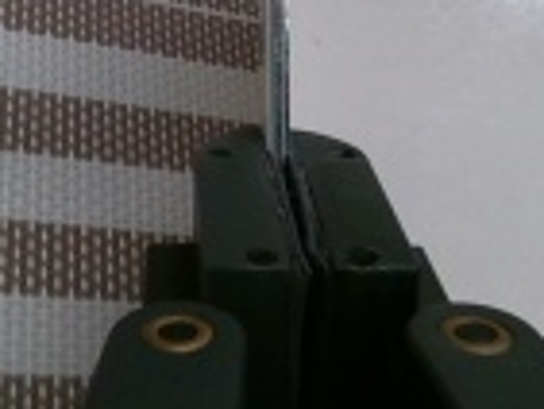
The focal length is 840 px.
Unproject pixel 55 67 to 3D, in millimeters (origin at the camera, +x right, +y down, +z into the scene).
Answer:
(-36, -23, 135)

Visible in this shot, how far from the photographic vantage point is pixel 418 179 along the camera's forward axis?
0.438ft

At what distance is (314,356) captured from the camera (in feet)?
0.261

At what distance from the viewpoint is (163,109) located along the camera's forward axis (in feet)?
0.465

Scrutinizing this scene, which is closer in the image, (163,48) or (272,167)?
(272,167)

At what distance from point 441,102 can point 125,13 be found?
57 millimetres

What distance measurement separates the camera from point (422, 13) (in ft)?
0.488

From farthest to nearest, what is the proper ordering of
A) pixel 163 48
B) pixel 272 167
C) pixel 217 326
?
pixel 163 48 > pixel 272 167 > pixel 217 326

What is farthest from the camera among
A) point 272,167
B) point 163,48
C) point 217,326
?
point 163,48

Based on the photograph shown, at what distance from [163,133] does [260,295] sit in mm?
70

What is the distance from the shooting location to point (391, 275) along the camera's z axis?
0.076 meters

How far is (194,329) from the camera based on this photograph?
0.231ft

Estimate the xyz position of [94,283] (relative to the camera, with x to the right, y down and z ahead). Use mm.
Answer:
(-27, 12, 123)

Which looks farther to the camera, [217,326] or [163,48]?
[163,48]

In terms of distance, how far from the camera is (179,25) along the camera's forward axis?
0.151 meters

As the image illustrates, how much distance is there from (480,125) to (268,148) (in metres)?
0.059

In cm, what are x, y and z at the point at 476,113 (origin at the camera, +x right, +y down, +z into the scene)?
(3.4, -1.6, 14.5)

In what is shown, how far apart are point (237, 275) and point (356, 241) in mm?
12

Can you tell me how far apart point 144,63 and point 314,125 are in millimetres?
35

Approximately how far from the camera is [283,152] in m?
0.097

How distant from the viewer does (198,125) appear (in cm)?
14.4

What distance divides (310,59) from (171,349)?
0.075 metres
